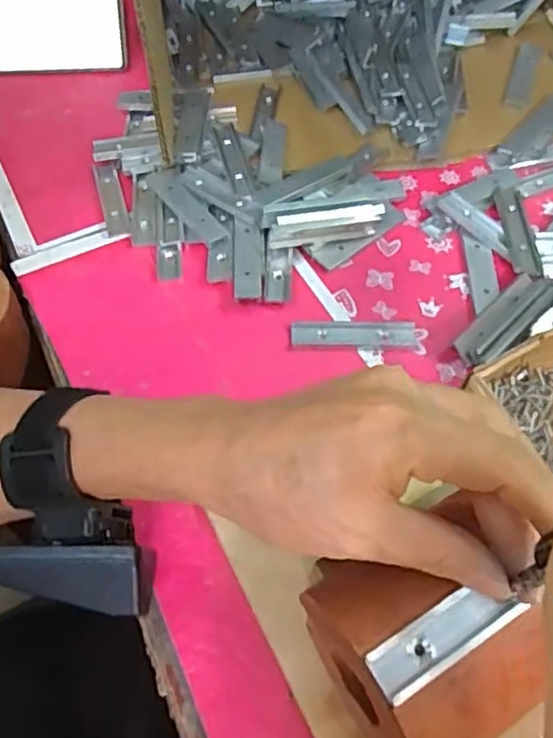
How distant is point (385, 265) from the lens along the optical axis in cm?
46.8

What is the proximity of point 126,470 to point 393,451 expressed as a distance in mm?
109

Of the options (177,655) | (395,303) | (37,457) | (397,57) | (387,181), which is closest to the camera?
(37,457)

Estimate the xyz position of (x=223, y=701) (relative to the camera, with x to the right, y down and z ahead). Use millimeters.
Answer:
(-26, 152, 330)

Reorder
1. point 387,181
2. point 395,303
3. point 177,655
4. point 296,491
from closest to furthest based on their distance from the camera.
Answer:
point 296,491 → point 177,655 → point 395,303 → point 387,181

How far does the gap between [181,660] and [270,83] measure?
1.483 ft

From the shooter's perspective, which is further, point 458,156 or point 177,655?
point 458,156

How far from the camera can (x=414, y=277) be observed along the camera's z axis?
0.47 m

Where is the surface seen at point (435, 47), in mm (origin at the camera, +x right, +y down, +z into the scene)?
(136, -275, 550)

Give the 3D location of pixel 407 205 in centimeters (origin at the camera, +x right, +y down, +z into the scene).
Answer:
(9.9, -12.5, 50.1)

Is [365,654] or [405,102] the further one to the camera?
[405,102]

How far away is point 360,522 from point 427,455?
0.04 meters

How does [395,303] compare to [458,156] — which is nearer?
[395,303]

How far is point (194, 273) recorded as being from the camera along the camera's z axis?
1.496 feet

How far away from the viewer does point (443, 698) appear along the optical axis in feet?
0.85

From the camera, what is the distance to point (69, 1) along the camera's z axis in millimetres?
543

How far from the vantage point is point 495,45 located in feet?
1.91

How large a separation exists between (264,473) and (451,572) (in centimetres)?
7.6

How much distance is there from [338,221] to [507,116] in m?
0.19

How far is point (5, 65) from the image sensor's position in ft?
1.87

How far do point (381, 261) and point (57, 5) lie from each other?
376 mm

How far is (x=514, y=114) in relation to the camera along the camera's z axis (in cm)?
53.8

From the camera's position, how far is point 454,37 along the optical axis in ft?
1.90
